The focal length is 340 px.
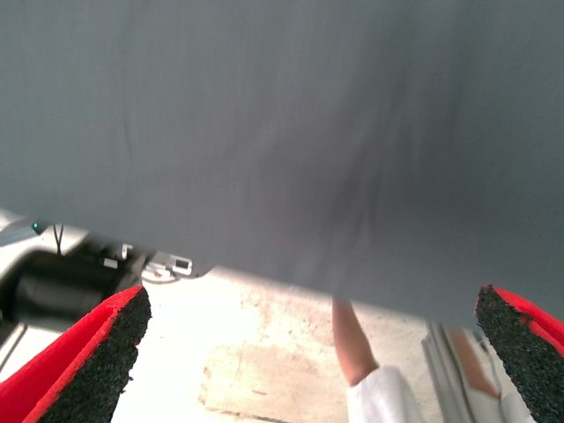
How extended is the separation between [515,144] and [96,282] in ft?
1.738

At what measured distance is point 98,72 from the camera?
189 mm

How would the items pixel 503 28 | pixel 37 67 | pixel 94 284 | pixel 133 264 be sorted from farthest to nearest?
pixel 133 264, pixel 94 284, pixel 37 67, pixel 503 28

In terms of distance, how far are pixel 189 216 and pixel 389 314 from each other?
0.180 m

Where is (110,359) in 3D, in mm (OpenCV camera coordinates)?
(-38, 31, 74)

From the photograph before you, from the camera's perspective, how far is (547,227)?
0.227 meters

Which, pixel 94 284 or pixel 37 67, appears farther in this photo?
pixel 94 284

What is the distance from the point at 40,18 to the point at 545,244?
1.111ft

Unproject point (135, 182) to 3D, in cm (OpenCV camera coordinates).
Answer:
(-10.1, -2.4, 22.9)

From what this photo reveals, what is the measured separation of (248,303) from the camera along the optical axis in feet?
4.970

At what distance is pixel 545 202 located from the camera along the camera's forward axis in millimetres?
217

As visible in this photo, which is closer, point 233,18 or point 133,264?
point 233,18

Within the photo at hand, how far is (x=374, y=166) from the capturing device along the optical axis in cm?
21.2

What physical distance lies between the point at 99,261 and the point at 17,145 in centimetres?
36.0

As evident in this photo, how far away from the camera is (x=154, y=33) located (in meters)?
0.175

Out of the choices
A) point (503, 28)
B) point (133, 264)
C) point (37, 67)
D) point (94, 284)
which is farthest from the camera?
point (133, 264)

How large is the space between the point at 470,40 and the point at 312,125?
0.296ft

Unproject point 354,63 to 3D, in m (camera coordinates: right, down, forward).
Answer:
(0.037, -0.082, 0.179)

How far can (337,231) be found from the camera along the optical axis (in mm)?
241

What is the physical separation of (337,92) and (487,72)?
7.9 centimetres

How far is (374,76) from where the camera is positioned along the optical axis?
0.596 ft

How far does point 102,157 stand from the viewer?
22.0 cm

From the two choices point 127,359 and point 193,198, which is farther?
point 193,198
